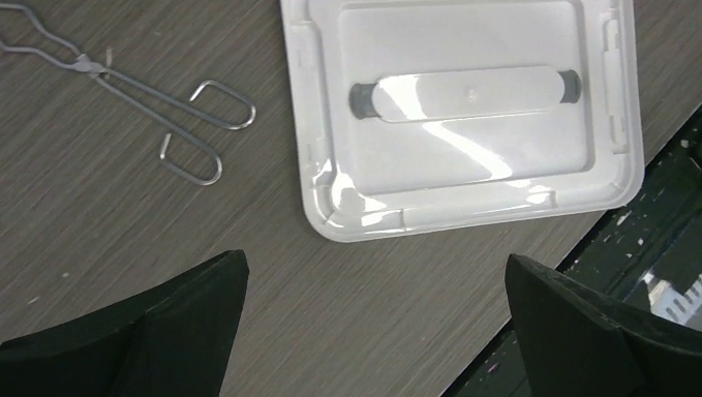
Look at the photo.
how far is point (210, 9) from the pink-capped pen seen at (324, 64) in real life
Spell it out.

Not in the image

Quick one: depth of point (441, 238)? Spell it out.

Thirty-seven centimetres

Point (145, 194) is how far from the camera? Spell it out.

Thirty-five centimetres

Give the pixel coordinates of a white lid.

(461, 89)

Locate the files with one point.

Files not visible

